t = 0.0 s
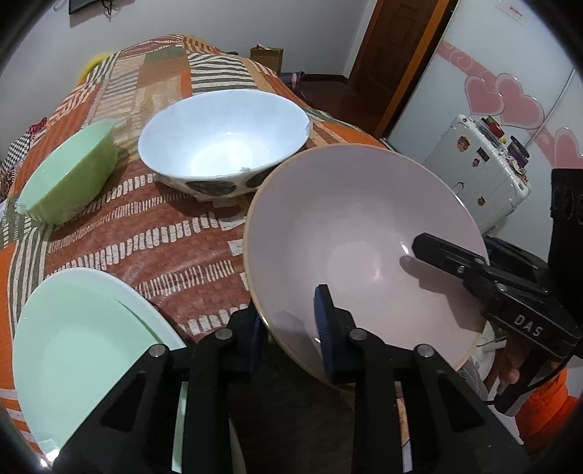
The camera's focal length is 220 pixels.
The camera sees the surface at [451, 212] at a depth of 140 millimetres.
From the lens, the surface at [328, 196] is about 155 millimetres away.
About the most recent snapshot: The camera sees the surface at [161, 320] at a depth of 88 millimetres.
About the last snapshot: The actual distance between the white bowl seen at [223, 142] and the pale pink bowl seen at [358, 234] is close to 161 millimetres.
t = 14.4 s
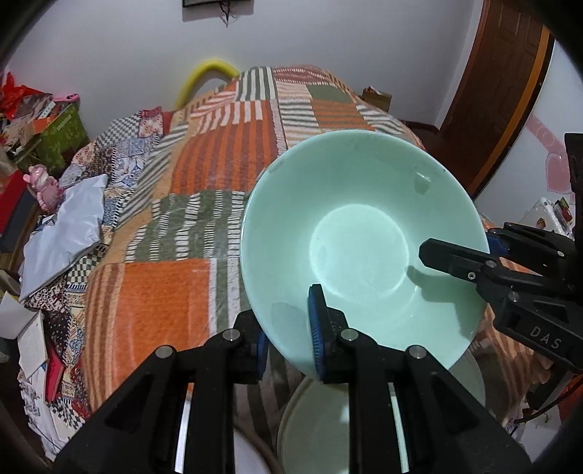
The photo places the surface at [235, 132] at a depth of 372 millimetres.
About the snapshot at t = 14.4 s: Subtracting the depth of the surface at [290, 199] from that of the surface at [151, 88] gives 862 millimetres.
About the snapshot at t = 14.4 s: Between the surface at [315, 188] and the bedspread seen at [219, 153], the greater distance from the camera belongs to the bedspread seen at [219, 153].
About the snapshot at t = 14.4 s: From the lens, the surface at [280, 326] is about 90 millimetres away.
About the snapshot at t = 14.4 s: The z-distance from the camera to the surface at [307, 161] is 126 millimetres.
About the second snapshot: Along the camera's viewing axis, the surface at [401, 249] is 146 millimetres out.
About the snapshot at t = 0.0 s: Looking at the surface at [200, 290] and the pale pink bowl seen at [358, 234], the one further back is the pale pink bowl seen at [358, 234].
